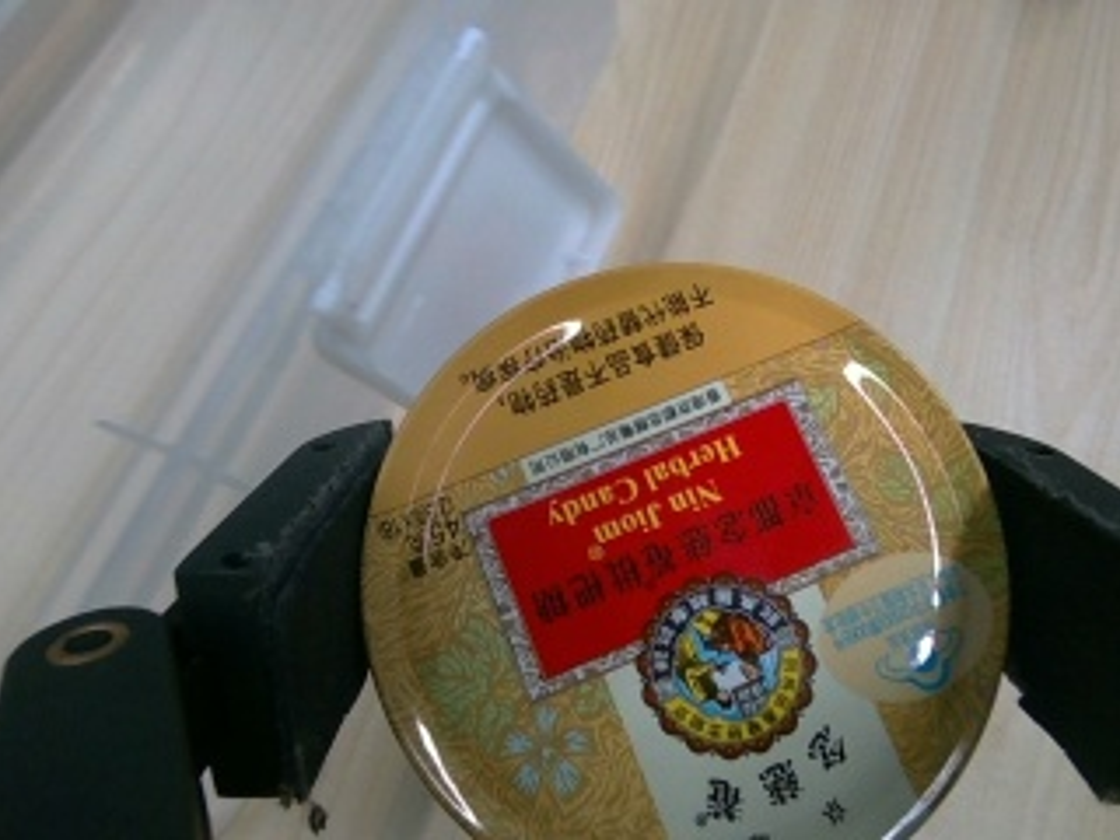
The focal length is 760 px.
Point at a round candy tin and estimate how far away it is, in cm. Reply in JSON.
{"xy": [687, 600], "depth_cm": 7.6}
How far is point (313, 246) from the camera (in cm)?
24.1
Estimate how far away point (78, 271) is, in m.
0.240
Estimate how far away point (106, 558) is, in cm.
21.1
